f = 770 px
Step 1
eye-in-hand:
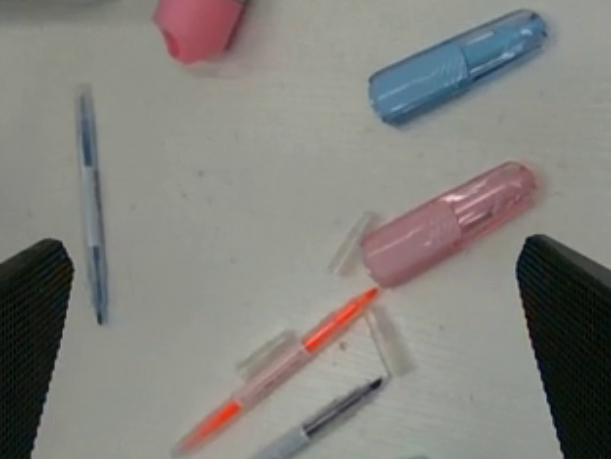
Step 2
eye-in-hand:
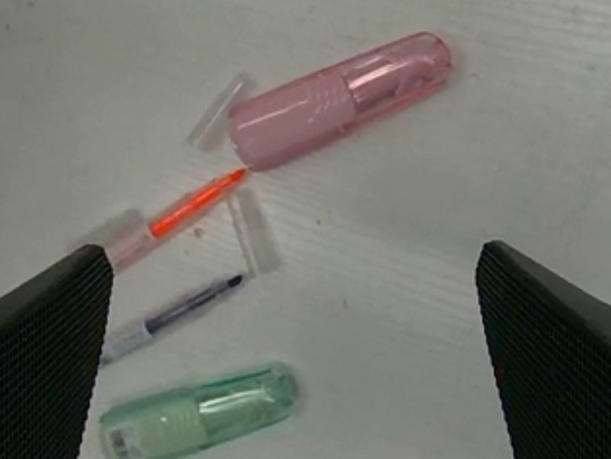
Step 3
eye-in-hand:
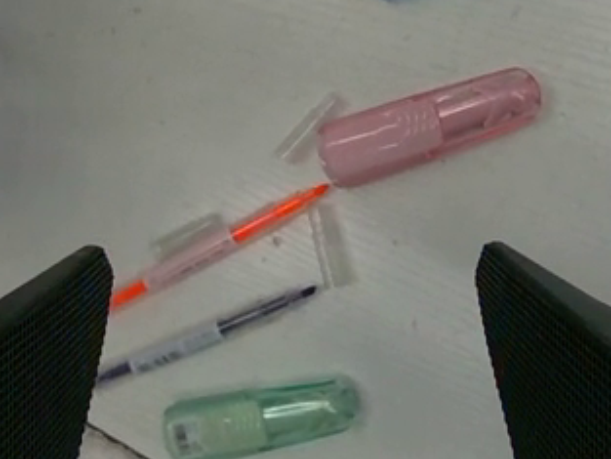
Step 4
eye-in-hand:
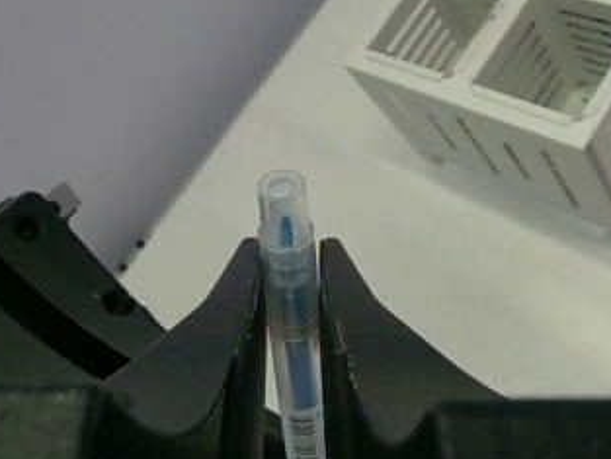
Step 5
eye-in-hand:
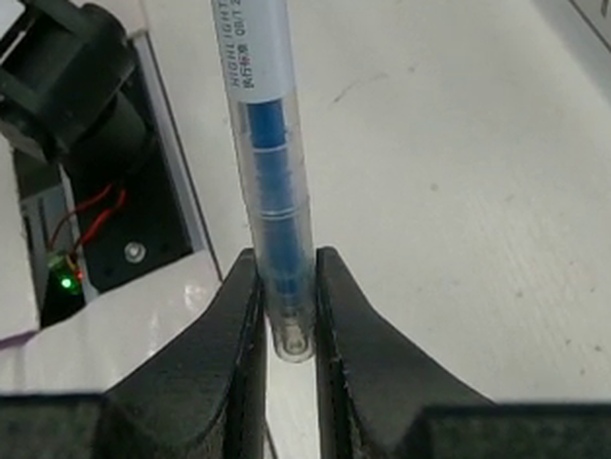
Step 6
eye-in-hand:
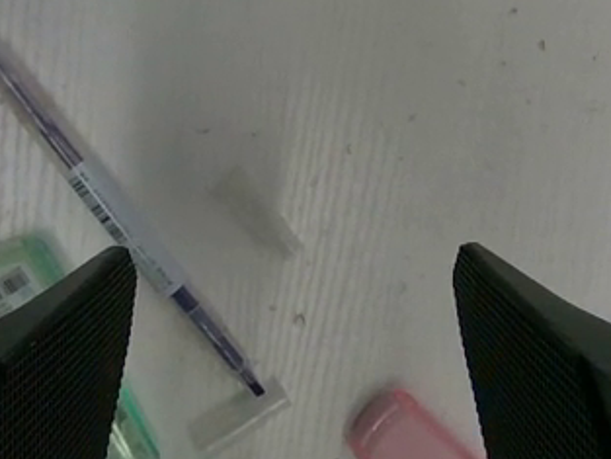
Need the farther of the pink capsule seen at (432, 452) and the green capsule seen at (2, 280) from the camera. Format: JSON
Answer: {"estimate": "pink capsule"}
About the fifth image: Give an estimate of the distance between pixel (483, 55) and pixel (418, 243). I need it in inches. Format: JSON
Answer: {"estimate_in": 5.6}
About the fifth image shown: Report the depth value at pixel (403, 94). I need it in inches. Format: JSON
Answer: {"estimate_in": 20.5}
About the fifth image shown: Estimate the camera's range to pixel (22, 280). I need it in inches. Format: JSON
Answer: {"estimate_in": 20.8}
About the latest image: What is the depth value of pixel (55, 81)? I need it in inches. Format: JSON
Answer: {"estimate_in": 8.9}
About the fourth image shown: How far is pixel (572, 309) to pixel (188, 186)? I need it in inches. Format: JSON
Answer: {"estimate_in": 15.7}
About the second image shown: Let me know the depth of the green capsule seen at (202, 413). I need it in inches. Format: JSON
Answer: {"estimate_in": 12.0}
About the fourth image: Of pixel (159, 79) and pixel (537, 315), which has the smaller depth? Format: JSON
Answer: {"estimate": "pixel (537, 315)"}
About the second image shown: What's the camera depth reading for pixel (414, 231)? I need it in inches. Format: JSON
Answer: {"estimate_in": 11.1}
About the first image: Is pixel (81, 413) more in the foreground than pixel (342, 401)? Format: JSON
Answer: {"estimate": false}
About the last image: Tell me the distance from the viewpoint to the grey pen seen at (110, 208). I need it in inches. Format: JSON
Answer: {"estimate_in": 9.1}
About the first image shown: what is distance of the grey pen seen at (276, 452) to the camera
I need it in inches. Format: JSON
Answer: {"estimate_in": 15.1}
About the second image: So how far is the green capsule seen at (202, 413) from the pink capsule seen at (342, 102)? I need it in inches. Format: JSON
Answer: {"estimate_in": 5.2}
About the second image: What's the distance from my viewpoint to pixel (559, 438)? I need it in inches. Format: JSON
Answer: {"estimate_in": 4.2}
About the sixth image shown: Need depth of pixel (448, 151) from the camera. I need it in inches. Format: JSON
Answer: {"estimate_in": 10.0}
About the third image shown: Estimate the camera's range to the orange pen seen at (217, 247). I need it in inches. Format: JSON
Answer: {"estimate_in": 12.7}
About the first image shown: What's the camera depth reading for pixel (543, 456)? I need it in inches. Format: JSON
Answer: {"estimate_in": 12.9}
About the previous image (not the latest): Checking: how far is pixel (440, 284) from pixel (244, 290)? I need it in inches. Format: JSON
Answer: {"estimate_in": 14.1}
